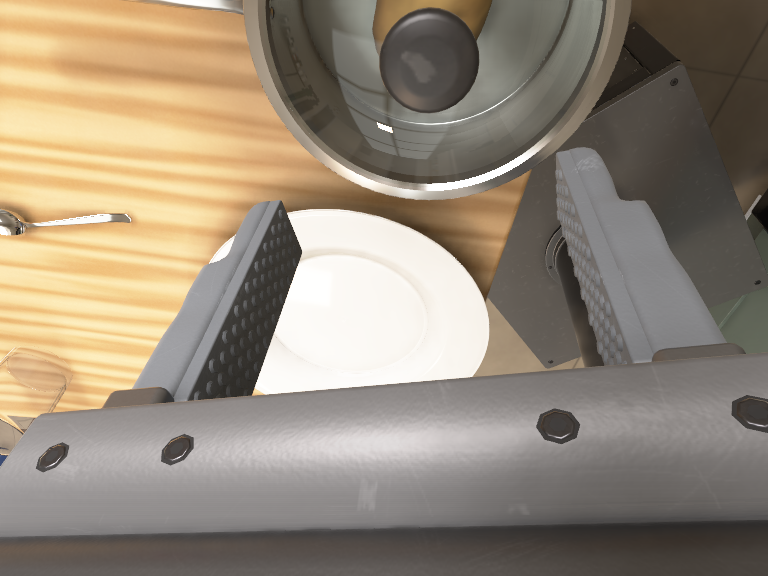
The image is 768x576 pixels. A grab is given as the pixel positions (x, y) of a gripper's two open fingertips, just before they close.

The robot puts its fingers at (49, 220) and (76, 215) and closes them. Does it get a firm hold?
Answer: No

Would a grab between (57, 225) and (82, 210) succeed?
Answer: No

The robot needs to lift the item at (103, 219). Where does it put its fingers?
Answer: [[56, 203], [68, 231]]

